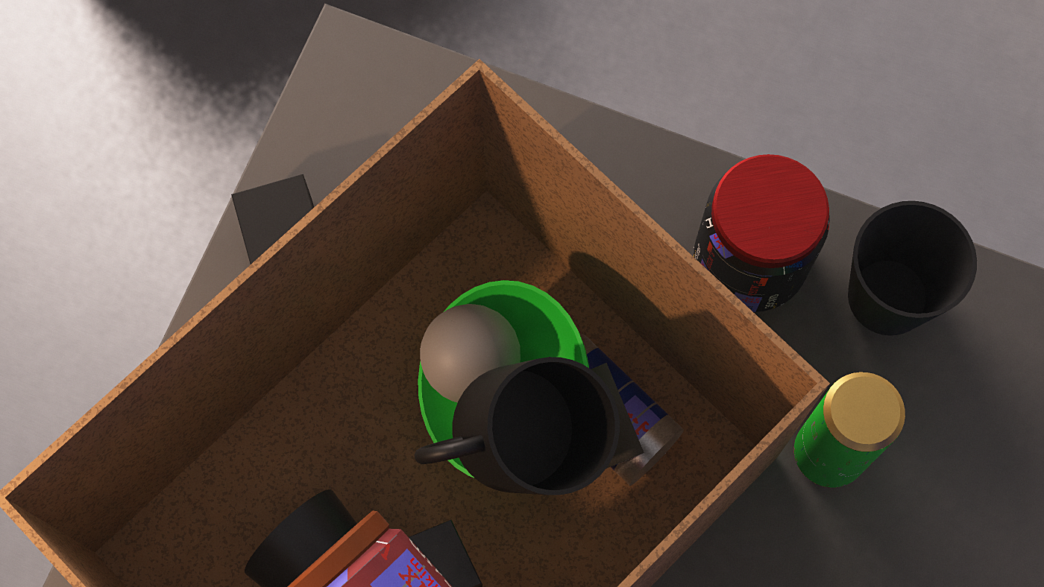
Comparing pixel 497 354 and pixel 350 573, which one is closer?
pixel 350 573

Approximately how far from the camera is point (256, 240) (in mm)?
1206

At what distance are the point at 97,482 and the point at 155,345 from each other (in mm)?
1128

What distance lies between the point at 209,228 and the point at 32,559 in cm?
48.4

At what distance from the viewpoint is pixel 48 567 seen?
2109 mm

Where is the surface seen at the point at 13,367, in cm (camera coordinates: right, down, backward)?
(-66.2, 9.7, -218.6)

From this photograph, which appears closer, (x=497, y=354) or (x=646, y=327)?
(x=497, y=354)

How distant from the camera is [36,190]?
2259mm

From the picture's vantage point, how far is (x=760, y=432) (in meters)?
1.179

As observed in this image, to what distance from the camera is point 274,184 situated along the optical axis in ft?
3.998

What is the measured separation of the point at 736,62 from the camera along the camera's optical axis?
231.3cm

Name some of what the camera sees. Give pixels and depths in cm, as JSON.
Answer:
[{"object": "ball", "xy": [466, 348], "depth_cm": 111.6}, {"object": "can", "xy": [849, 429], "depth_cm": 108.3}]

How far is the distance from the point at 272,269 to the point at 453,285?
0.230 m

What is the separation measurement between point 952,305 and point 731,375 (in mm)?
163

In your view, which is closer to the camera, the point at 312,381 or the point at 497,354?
the point at 497,354

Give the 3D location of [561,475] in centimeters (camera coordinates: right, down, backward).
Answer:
(2.5, 11.6, -107.1)

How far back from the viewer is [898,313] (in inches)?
45.34

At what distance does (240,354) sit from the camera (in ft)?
3.667
